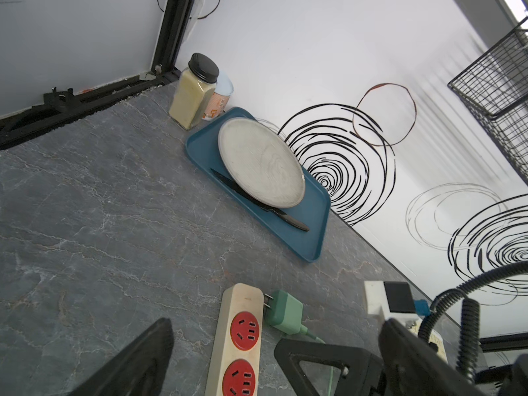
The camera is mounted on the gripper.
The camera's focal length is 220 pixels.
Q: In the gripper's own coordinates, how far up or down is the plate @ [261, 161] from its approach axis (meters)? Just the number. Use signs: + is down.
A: 0.050
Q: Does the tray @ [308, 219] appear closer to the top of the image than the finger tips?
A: yes
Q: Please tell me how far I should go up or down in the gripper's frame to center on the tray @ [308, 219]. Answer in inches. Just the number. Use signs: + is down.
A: 6.2
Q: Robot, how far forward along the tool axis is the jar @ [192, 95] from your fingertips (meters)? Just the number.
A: 0.308
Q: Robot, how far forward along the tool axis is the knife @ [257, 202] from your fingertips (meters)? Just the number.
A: 0.287
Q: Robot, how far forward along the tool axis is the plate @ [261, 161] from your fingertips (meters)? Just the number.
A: 0.374
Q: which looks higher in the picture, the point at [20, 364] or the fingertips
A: the fingertips
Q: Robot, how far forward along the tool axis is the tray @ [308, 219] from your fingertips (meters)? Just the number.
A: 0.337
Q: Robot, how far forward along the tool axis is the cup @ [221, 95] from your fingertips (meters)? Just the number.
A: 0.371
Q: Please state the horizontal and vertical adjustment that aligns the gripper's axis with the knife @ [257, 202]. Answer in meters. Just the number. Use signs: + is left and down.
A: (0.036, 0.092)
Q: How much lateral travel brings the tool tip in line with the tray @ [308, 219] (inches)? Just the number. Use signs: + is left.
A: -2.6
